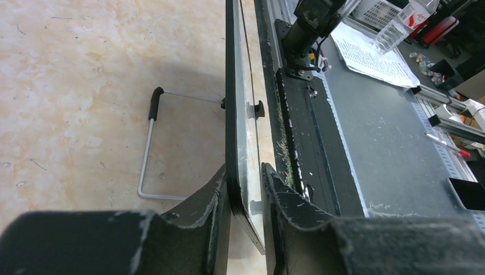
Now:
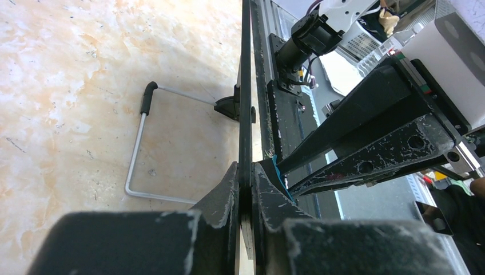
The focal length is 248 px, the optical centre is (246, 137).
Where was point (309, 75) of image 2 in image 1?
[321, 57]
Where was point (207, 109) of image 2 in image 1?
[213, 108]
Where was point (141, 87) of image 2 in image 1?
[147, 95]
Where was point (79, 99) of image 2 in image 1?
[89, 115]
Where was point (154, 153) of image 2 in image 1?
[163, 158]
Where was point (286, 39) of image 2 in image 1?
[292, 22]
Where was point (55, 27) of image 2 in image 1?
[62, 49]
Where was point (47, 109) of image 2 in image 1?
[62, 128]
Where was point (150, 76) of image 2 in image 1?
[154, 83]
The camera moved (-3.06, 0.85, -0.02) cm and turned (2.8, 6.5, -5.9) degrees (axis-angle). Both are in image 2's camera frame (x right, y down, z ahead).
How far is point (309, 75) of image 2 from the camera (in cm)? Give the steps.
In image 1: (321, 57)
Lens distortion: small
With the camera's turn undone = (321, 57) rotated by (-2.8, -6.5, 5.9) degrees = (297, 79)
Shift in x = 297 − 309 = -12 px
Pixels from centre = 297 − 246 = 51 px
Depth = (focal length × move right − pixels from centre × move ahead) / shift = (248 × (-3.06) − 51 × (-0.02)) / (-12) = (-758.88 − (-1.02)) / (-12) = -757.86 / (-12) = 63.2 cm
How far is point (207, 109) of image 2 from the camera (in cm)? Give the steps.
In image 1: (213, 108)
Lens distortion: small
With the camera's turn undone = (213, 108) rotated by (-2.8, -6.5, 5.9) degrees = (187, 115)
Shift in x = 187 − 207 = -20 px
Pixels from centre = 187 − 246 = -59 px
Depth = (focal length × move right − pixels from centre × move ahead) / shift = (248 × (-3.06) − (-59) × (-0.02)) / (-20) = (-758.88 − 1.18) / (-20) = -760.06 / (-20) = 38.0 cm
